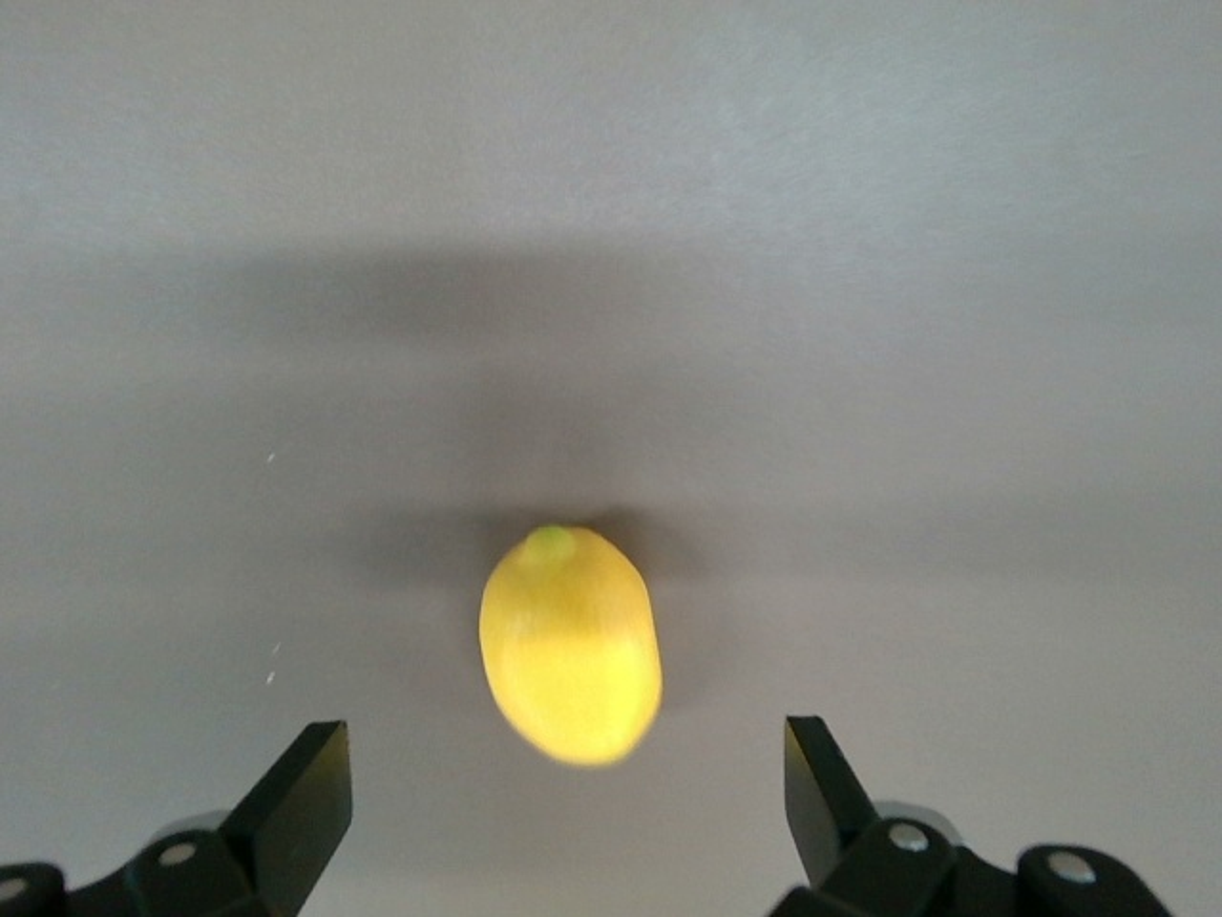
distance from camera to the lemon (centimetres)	24.0
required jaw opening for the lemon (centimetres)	6.0
